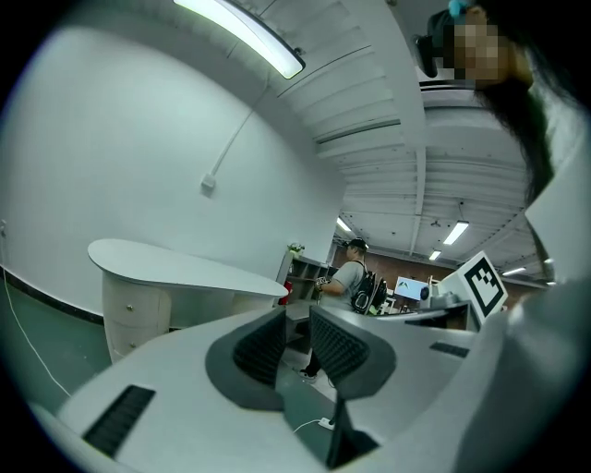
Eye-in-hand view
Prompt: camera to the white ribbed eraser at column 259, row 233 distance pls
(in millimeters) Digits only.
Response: not found

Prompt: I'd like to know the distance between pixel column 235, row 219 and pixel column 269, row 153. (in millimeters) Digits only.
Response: 725

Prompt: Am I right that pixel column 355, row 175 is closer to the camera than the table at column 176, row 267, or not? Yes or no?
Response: no

